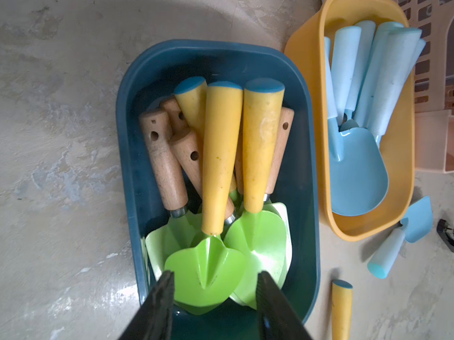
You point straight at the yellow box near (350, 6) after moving 136 mm to the right and 125 mm up.
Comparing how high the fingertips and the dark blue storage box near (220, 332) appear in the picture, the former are higher.
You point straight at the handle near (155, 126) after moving 49 mm to the left and 37 mm up.
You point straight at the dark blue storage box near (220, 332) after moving 1 mm to the right and 141 mm down.
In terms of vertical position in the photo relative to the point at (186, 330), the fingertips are further up.
